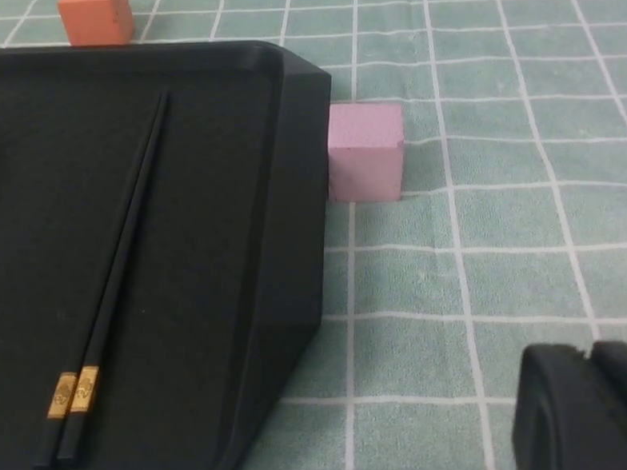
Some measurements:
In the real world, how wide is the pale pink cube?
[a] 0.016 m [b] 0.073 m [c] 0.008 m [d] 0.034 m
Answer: d
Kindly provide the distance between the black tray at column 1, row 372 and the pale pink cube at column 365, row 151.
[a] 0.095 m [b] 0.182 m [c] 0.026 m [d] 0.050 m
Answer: b
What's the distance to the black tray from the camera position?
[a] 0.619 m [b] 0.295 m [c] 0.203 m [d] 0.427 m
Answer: b
